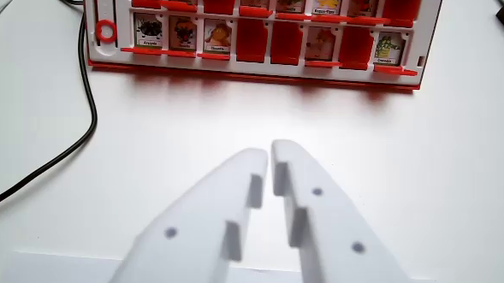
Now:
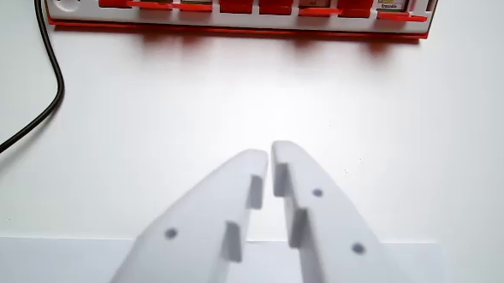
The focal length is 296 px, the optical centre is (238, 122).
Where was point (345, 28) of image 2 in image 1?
[345, 78]
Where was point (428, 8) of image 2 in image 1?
[419, 64]
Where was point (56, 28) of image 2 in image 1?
[94, 69]
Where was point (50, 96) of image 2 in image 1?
[84, 128]
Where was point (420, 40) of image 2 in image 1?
[413, 91]
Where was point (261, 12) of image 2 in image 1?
[272, 62]
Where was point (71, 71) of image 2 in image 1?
[104, 106]
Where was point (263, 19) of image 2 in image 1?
[273, 67]
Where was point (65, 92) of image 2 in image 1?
[97, 125]
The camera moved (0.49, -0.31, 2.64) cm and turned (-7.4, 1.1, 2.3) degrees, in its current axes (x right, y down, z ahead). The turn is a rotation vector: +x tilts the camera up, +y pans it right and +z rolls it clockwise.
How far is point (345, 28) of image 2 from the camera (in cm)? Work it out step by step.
Same point in image 1: (345, 78)
Lens distortion: small
Corrected for the turn = (345, 78) rotated by (7.4, -1.1, -2.3) degrees = (339, 34)
Disparity in x = 339 - 345 = -6 px, too small to triangulate
Estimated depth ≈ 24.4 cm
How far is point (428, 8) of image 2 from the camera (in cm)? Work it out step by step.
Same point in image 1: (419, 64)
Lens distortion: small
Corrected for the turn = (419, 64) rotated by (7.4, -1.1, -2.3) degrees = (414, 17)
Disparity in x = 414 - 428 = -14 px
Pixels from centre = 414 - 238 = 176 px
Depth = (focal length × move right - pixels from centre × move ahead) / disparity = (296 × 0.49 - 176 × 2.64) / (-14) = (145.04 - 464.64) / (-14) = -319.6 / (-14) = 22.8 cm
